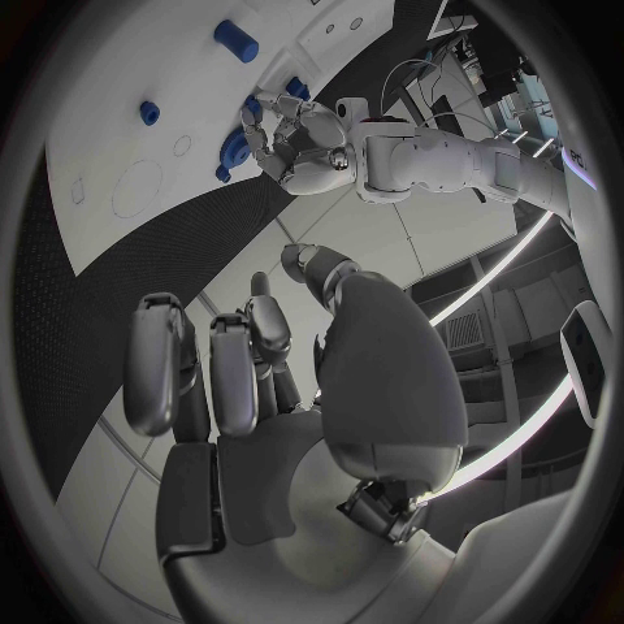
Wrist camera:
Which is nearest the camera out of the point at column 381, row 248 and the point at column 241, row 138? The point at column 241, row 138.
How far away from the viewer does the point at column 368, row 213 sit? No need to be exact. 1304 mm.
Can you tell if the point at column 172, row 260 is more than 500 mm away from the camera? True or false? False.
In terms of distance to the camera, which is greater: the point at column 174, row 269 or the point at column 394, row 219? The point at column 394, row 219.
Could you work out the distance between the point at column 174, row 269 and the point at column 368, row 213? No need to be exact. 1387 mm.
distance camera the point at column 202, row 311
No need to be exact. 1137 mm.
